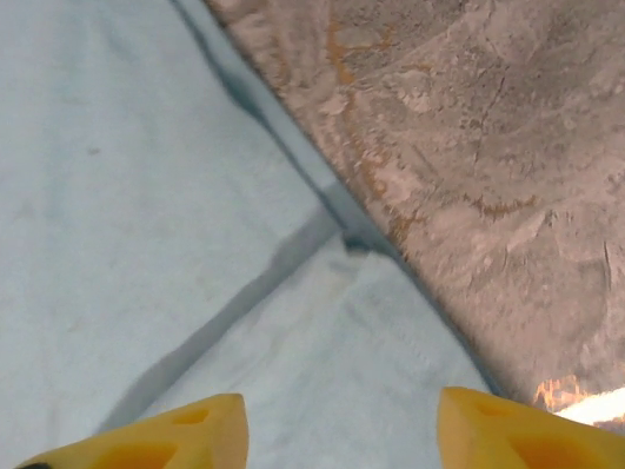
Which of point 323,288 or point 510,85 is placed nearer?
point 510,85

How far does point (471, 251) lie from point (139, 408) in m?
0.168

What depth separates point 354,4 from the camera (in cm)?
13.2

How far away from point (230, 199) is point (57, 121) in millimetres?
82

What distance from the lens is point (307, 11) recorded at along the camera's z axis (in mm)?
138

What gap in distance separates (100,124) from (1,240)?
0.290 ft

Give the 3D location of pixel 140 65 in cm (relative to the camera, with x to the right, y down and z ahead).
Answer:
(-6.1, -6.0, 16.6)

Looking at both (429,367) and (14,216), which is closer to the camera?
(429,367)

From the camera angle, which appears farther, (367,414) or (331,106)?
(367,414)

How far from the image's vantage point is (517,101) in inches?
4.82

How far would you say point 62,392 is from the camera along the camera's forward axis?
235 mm

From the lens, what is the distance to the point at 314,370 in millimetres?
172

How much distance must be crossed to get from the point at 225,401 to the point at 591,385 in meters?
0.113

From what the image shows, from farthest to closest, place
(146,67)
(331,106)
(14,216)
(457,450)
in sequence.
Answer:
(14,216)
(146,67)
(331,106)
(457,450)

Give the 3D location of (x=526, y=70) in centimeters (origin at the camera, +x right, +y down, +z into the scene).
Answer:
(5.7, -4.4, 11.9)

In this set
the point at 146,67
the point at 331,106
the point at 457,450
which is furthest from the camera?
the point at 146,67

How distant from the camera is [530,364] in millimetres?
140

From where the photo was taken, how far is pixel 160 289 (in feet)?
0.626

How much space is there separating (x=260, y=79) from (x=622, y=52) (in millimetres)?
102

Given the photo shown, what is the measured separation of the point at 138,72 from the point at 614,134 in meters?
0.153

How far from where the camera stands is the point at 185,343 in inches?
7.62

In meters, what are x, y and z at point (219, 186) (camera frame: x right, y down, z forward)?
(-0.033, -0.017, 0.167)

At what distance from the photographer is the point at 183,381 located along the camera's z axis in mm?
200
